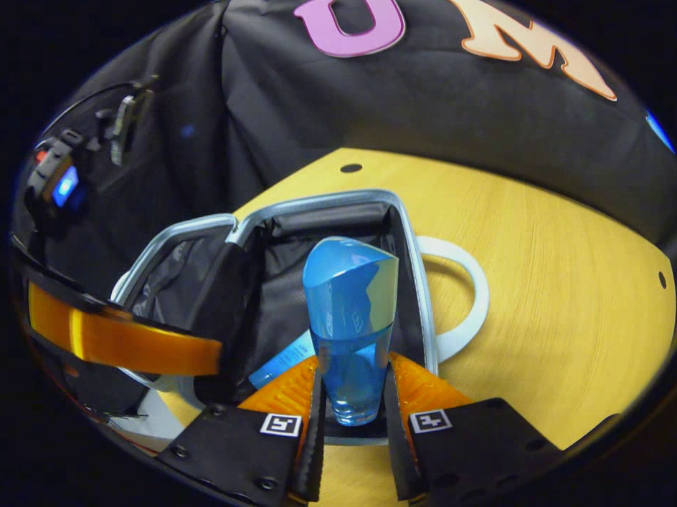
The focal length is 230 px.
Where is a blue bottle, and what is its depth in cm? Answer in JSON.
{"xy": [351, 328], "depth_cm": 8.2}
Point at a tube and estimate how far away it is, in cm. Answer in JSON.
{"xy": [285, 359], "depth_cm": 18.7}
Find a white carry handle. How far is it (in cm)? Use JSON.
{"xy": [482, 294], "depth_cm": 19.3}
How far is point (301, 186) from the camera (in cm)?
54.0
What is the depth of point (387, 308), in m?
0.086
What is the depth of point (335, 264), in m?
0.078
